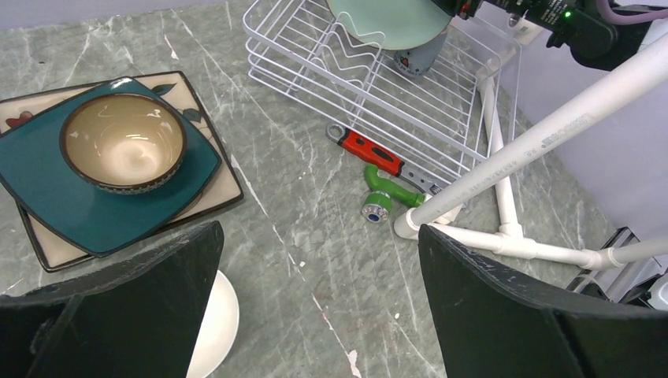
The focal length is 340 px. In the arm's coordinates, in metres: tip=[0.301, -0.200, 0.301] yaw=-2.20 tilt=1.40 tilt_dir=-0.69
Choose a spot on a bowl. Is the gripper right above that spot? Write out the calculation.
Bowl: at (124, 145)
Where the gripper would land: (246, 319)
Error right in the image ≈ -0.164 m
Error up in the image ≈ 0.170 m
Image right, in the arm's axes = (cos(yaw), sin(yaw)) = (cos(-2.20), sin(-2.20)) = (-0.589, -0.808)
Image up, in the arm's axes = (-sin(yaw), cos(yaw)) = (0.808, -0.589)
Move = error right · image right + error up · image up = -0.164 · (-0.589, -0.808) + 0.170 · (0.808, -0.589) = (0.234, 0.032) m
Target = tip + move = (0.301, -0.200) + (0.234, 0.032) = (0.535, -0.168) m
Distance to move = √(0.234² + 0.032²) = 0.236 m
Lined up (within 0.02 m)? 0.236 ≥ 0.02, so no
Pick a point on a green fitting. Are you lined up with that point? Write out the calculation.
Green fitting: at (379, 184)
Where the gripper would land: (246, 319)
Error right in the image ≈ 0.163 m
Error up in the image ≈ 0.194 m
Image right, in the arm's axes = (cos(yaw), sin(yaw)) = (cos(-2.20), sin(-2.20)) = (-0.589, -0.808)
Image up, in the arm's axes = (-sin(yaw), cos(yaw)) = (0.808, -0.589)
Move = error right · image right + error up · image up = 0.163 · (-0.589, -0.808) + 0.194 · (0.808, -0.589) = (0.061, -0.246) m
Target = tip + move = (0.301, -0.200) + (0.061, -0.246) = (0.362, -0.446) m
Distance to move = √(0.061² + (-0.246)²) = 0.253 m
Lined up (within 0.02 m)? 0.253 ≥ 0.02, so no
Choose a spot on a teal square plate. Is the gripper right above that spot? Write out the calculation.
Teal square plate: at (101, 220)
Where the gripper would land: (246, 319)
Error right in the image ≈ -0.164 m
Error up in the image ≈ 0.083 m
Image right, in the arm's axes = (cos(yaw), sin(yaw)) = (cos(-2.20), sin(-2.20)) = (-0.589, -0.808)
Image up, in the arm's axes = (-sin(yaw), cos(yaw)) = (0.808, -0.589)
Move = error right · image right + error up · image up = -0.164 · (-0.589, -0.808) + 0.083 · (0.808, -0.589) = (0.164, 0.084) m
Target = tip + move = (0.301, -0.200) + (0.164, 0.084) = (0.465, -0.116) m
Distance to move = √(0.164² + 0.084²) = 0.184 m
Lined up (within 0.02 m)? 0.184 ≥ 0.02, so no
